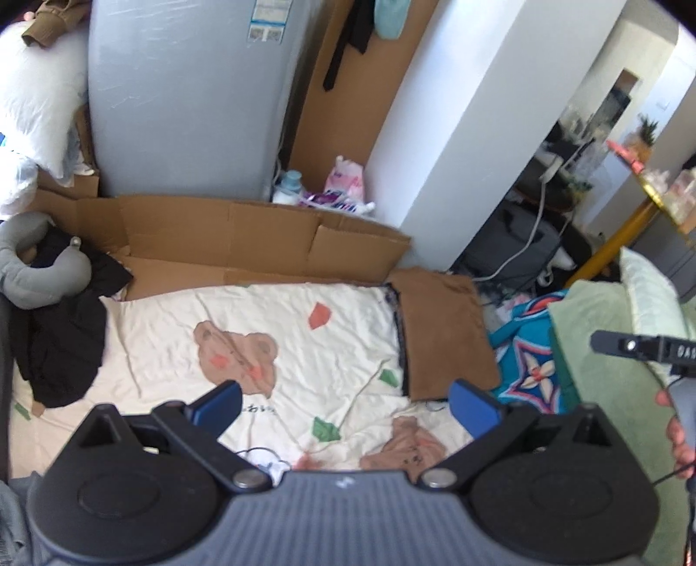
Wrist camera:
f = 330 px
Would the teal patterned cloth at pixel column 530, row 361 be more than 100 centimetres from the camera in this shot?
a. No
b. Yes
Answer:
a. No
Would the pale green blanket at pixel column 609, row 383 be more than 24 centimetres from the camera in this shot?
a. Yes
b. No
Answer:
a. Yes
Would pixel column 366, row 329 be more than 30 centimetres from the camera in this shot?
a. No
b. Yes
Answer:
b. Yes
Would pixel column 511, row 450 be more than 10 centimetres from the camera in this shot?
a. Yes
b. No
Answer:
b. No
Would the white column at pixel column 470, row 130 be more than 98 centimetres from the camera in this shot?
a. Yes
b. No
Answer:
b. No
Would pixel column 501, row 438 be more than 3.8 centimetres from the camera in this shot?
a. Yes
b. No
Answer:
a. Yes
